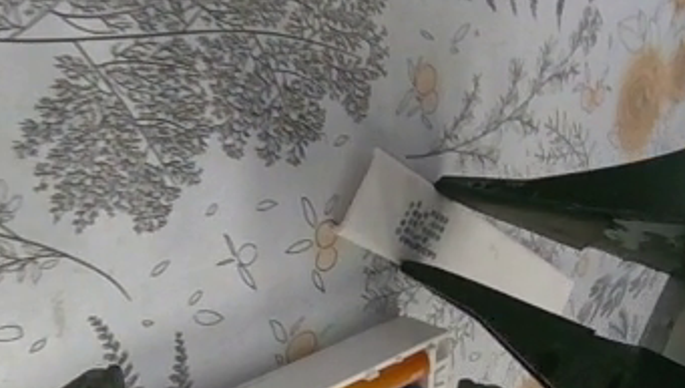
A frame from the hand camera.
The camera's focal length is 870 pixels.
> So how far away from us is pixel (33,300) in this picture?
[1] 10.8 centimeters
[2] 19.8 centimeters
2
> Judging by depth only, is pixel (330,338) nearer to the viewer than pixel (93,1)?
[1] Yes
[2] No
2
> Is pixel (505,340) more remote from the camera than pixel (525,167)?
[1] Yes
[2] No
2
